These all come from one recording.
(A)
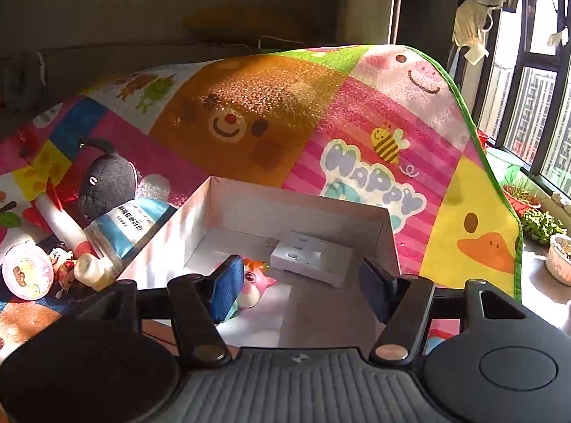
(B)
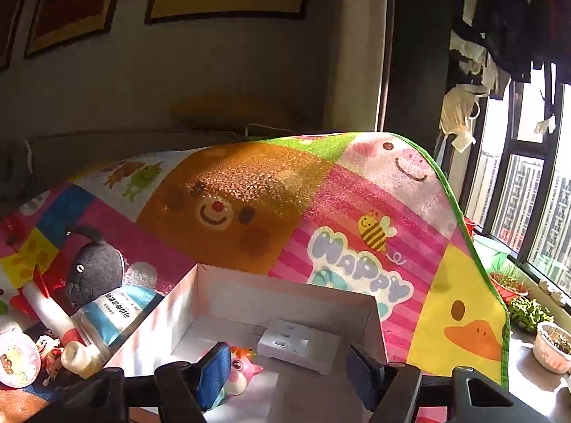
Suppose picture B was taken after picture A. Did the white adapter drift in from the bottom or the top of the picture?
the top
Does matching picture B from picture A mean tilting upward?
yes
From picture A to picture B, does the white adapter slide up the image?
no
